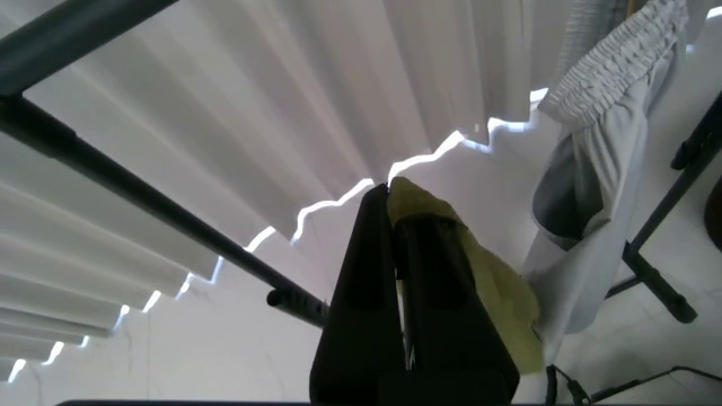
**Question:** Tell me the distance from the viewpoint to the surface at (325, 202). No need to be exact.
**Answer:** Maybe 146cm.

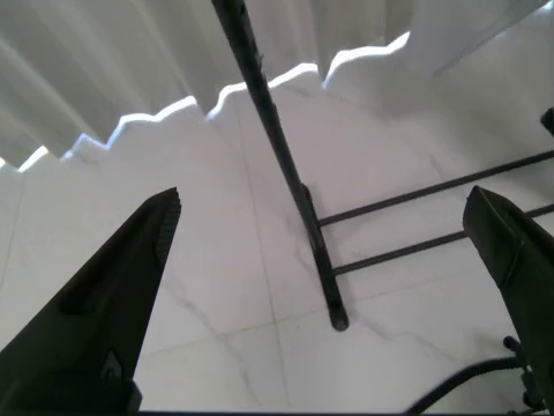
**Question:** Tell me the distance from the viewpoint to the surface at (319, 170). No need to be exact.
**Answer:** Maybe 109cm.

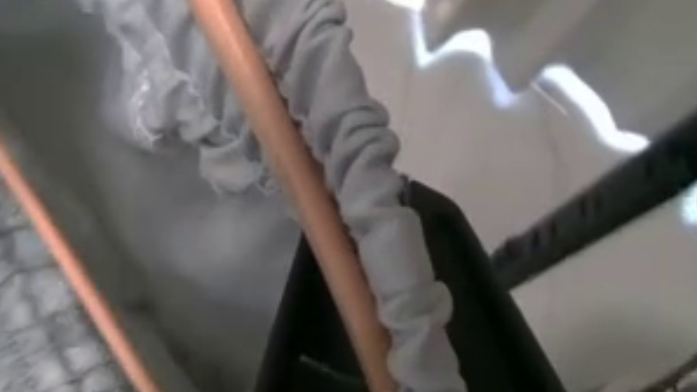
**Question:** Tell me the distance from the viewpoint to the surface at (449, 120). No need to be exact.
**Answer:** Maybe 136cm.

